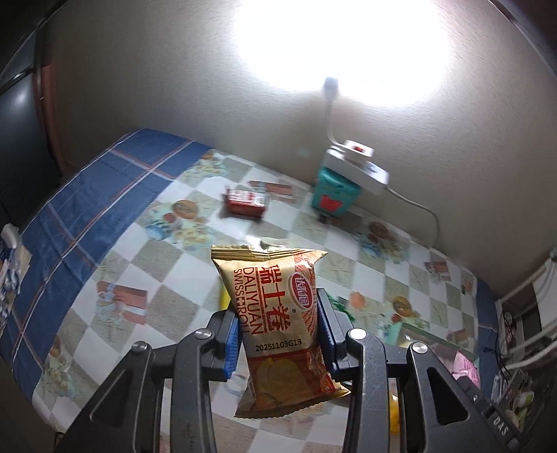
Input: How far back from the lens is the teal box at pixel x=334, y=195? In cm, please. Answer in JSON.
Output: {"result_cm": 36.9}
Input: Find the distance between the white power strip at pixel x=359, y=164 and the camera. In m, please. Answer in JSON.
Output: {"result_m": 0.332}
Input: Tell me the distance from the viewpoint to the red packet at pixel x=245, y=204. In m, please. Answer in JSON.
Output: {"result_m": 0.351}
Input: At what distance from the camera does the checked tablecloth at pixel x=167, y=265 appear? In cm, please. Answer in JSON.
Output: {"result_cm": 28.0}
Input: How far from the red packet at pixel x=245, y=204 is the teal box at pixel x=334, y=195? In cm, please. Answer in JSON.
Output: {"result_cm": 15.7}
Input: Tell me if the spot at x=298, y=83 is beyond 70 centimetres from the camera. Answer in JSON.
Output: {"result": false}
